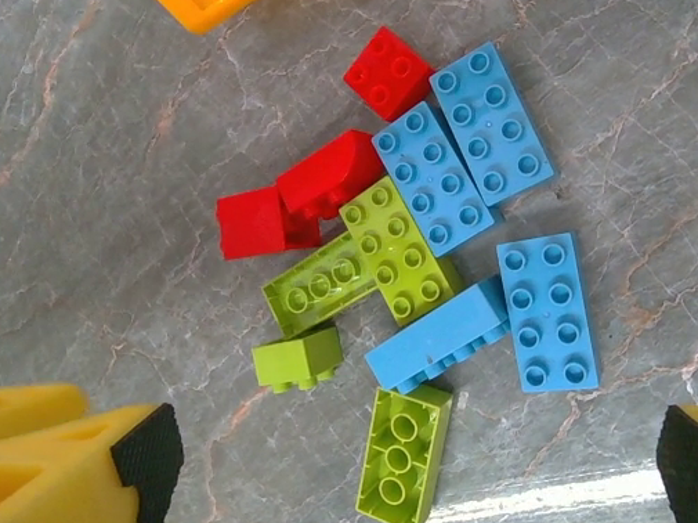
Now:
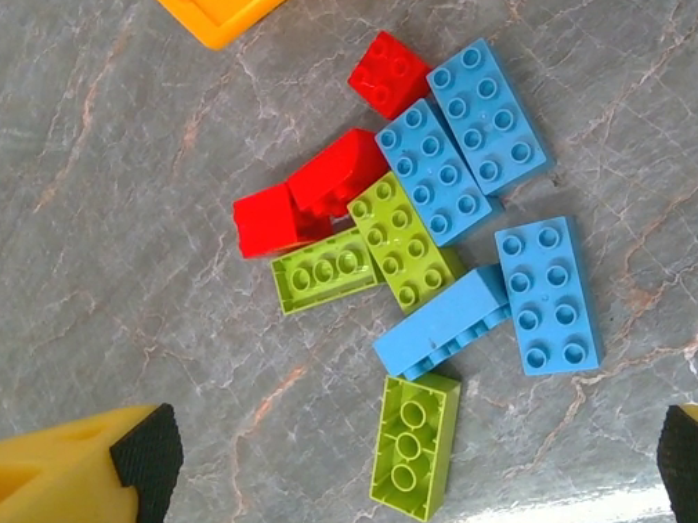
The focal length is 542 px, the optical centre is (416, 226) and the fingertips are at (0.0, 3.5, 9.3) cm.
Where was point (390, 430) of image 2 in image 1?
[379, 443]
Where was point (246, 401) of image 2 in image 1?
[223, 405]
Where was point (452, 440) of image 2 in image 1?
[441, 452]
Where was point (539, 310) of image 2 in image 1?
[540, 327]
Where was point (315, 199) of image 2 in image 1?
[306, 202]
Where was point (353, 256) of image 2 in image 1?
[345, 266]
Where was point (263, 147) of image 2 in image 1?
[246, 140]
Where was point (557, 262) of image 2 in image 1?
[561, 279]
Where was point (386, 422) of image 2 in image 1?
[375, 434]
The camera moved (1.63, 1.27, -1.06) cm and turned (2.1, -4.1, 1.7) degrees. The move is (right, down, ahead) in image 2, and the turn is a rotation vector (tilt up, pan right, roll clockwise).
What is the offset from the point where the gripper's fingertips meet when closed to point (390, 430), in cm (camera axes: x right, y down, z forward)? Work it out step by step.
Same point in image 1: (379, 443)
Lens distortion: small
Without the rotation = (379, 443) rotated by (-2.1, 4.1, -1.7) degrees = (424, 466)
Parallax in y = 466 − 430 = 36 px
Pixels from centre = 466 − 226 = 240 px
Depth = (focal length × move down − pixels from centre × move ahead) / parallax = (542 × 1.27 − 240 × (-1.06)) / 36 = (688.34 − (-254.4)) / 36 = 942.74 / 36 = 26.2 cm
Right of the camera = (x − centre x) × depth / focal length = (390 − 416) × 26.2 / 542 = -1.3 cm
Down from the camera = (y − centre y) × depth / focal length = (430 − 226) × 26.2 / 542 = 9.9 cm
Offset = (right, down, depth) − fingertips = (-1.3, 9.9, 26.2) − (0.0, 3.5, 9.3) = (-1.3, 6.4, 16.9) cm
Between the fingers? no
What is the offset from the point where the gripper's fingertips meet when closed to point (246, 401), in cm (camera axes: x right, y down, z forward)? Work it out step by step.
Same point in image 1: (223, 405)
Lens distortion: small
Without the rotation = (223, 405) rotated by (-2.1, 4.1, -1.7) degrees = (269, 428)
Parallax in y = 428 − 401 = 27 px
Pixels from centre = 428 − 226 = 202 px
Depth = (focal length × move down − pixels from centre × move ahead) / parallax = (542 × 1.27 − 202 × (-1.06)) / 27 = (688.34 − (-214.12)) / 27 = 902.46 / 27 = 33.4 cm
Right of the camera = (x − centre x) × depth / focal length = (246 − 416) × 33.4 / 542 = -10.5 cm
Down from the camera = (y − centre y) × depth / focal length = (401 − 226) × 33.4 / 542 = 10.8 cm
Offset = (right, down, depth) − fingertips = (-10.5, 10.8, 33.4) − (0.0, 3.5, 9.3) = (-10.5, 7.3, 24.1) cm
Between the fingers? no
